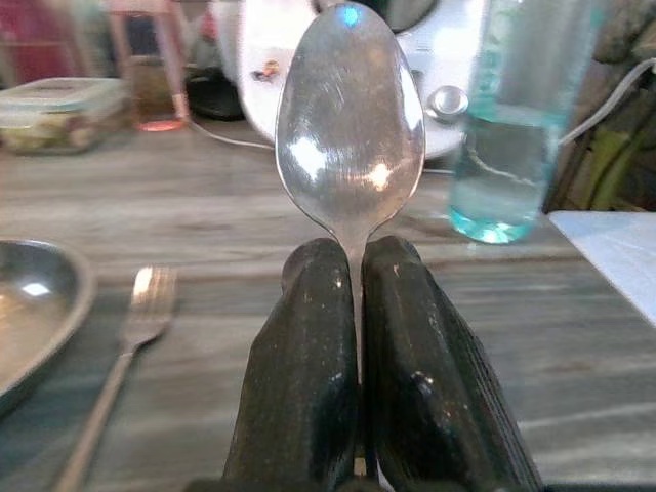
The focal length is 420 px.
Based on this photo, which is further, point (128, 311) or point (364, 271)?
point (128, 311)

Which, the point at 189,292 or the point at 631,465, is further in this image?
the point at 189,292

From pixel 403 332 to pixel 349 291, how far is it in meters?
0.01

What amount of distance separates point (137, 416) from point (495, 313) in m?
0.18

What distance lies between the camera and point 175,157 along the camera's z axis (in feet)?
1.49

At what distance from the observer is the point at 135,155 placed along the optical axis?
457 millimetres

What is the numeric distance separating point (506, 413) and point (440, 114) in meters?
0.38

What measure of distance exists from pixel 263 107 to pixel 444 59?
0.620ft

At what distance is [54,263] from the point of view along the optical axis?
22.8cm

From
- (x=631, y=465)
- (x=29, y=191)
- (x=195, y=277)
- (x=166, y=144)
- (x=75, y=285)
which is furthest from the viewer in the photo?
(x=166, y=144)

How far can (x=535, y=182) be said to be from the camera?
286 mm

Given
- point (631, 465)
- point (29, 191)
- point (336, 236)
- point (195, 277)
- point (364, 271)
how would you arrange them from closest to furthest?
point (364, 271)
point (336, 236)
point (631, 465)
point (195, 277)
point (29, 191)

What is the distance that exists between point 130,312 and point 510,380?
0.19m

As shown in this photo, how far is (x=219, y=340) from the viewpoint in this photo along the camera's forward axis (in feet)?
0.68

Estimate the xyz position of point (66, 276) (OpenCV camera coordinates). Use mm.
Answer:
(-139, 20, 220)

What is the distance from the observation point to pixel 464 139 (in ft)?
0.97

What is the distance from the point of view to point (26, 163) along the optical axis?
1.413ft

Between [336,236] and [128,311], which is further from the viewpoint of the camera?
[128,311]

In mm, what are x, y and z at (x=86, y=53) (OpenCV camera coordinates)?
(-335, -257, 575)

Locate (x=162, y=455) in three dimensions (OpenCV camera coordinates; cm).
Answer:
(-6.1, 8.0, 15.3)

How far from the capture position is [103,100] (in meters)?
0.47

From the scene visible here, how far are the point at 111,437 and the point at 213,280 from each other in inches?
4.21

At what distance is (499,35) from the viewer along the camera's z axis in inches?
9.92
